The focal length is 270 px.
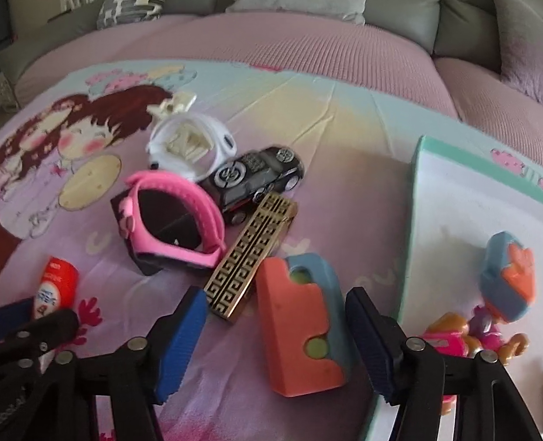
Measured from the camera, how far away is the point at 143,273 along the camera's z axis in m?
0.143

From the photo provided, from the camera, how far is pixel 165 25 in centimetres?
67.7

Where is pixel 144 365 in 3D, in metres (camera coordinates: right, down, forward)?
(-0.037, 0.043, 0.065)

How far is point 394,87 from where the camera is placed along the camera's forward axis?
32.7 centimetres

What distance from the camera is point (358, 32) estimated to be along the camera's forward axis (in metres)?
0.487

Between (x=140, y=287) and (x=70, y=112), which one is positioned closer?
(x=140, y=287)

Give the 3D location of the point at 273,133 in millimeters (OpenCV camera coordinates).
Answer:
(2, -73, 219)

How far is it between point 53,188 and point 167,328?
0.209 meters

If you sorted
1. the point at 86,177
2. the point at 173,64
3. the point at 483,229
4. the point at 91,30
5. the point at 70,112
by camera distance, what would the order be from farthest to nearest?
the point at 91,30, the point at 173,64, the point at 70,112, the point at 86,177, the point at 483,229

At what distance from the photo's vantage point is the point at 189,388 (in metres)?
0.109

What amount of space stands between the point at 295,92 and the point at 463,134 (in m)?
0.201

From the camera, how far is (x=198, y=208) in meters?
0.149

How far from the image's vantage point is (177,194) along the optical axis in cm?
14.5

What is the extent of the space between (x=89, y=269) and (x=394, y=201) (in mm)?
213

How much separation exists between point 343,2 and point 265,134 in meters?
0.639

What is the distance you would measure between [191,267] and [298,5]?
750mm

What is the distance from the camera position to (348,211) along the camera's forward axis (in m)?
0.172

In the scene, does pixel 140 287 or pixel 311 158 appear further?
pixel 311 158

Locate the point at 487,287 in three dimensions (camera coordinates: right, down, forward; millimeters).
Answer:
(109, 34, 101)

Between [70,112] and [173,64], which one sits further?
[173,64]

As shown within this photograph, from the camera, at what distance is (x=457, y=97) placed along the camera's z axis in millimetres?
390

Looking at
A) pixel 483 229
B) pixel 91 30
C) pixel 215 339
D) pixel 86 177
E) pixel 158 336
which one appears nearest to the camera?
pixel 158 336

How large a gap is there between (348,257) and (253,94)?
20.2 centimetres
